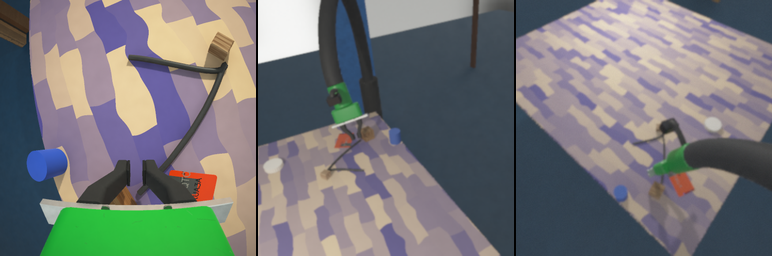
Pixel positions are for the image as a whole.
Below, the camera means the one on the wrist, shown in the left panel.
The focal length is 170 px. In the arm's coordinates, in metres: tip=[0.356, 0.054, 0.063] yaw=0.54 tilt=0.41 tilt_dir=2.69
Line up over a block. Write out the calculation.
Block: pixel (220, 46)
Going straight down, the gripper lands at: (143, 161)
Gap right in the image ≈ 0.088 m
Gap up in the image ≈ 0.121 m
Image right, in the arm's axes = (cos(yaw), sin(yaw)) = (cos(0.54), sin(0.54)) = (0.858, 0.514)
Image up, in the arm's axes = (-sin(yaw), cos(yaw)) = (-0.514, 0.858)
Move = gap right * image right + gap up * image up = 0.088 * (0.858, 0.514) + 0.121 * (-0.514, 0.858) = (0.013, 0.149) m
Target = tip + move = (0.356, 0.054) + (0.013, 0.149) = (0.369, 0.203) m
Distance to move = sqrt(0.013^2 + 0.149^2) = 0.150 m
Lined up before the move (within 0.02 m)? 0.150 >= 0.02, so no
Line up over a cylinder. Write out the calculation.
Cylinder: pixel (46, 163)
Going straight down, the gripper lands at: (143, 161)
Gap right in the image ≈ -0.103 m
Gap up in the image ≈ -0.002 m
Image right, in the arm's axes = (cos(yaw), sin(yaw)) = (cos(0.54), sin(0.54)) = (0.858, 0.514)
Image up, in the arm's axes = (-sin(yaw), cos(yaw)) = (-0.514, 0.858)
Move = gap right * image right + gap up * image up = -0.103 * (0.858, 0.514) + (-0.002) * (-0.514, 0.858) = (-0.087, -0.055) m
Target = tip + move = (0.356, 0.054) + (-0.087, -0.055) = (0.269, -0.001) m
Distance to move = sqrt((-0.087)^2 + (-0.055)^2) = 0.103 m
Lined up before the move (within 0.02 m)? 0.103 >= 0.02, so no
